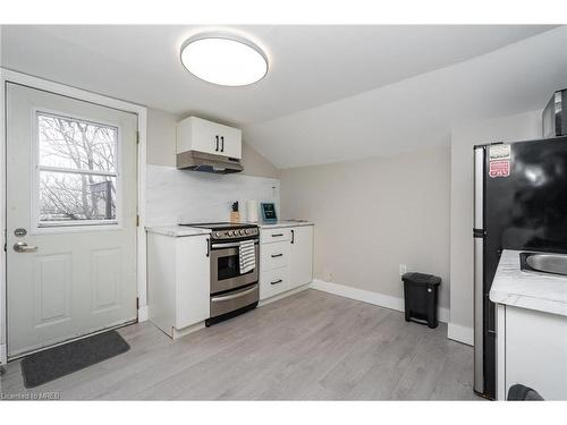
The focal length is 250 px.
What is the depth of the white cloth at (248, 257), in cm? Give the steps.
Opposite edges: (246, 241), (247, 273)
True size ~ 34.0 cm
Apparent size = sqrt((247 - 246)**2 + (273 - 241)**2) = 32 px
Depth = focal length * true size / apparent size = 250 * 34.0 / 32 = 265.6 cm
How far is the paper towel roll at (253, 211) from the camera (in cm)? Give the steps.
Opposite edges: (252, 199), (252, 222)
True size ~ 31.8 cm
Apparent size = 222 - 199 = 23 px
Depth = focal length * true size / apparent size = 250 * 31.8 / 23 = 345.7 cm
